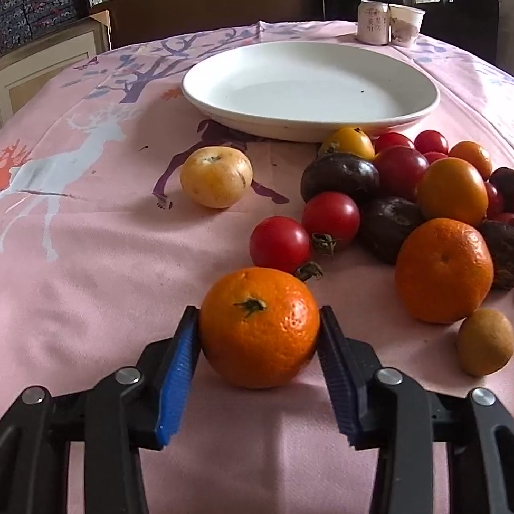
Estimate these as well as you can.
The distance between the camera and the pale yellow round fruit at (216, 177) comes out to 7.3 inches.
The width across the pale yellow round fruit at (216, 177) works out to 1.7 inches.
The white plate sits 12.7 inches from the camera.
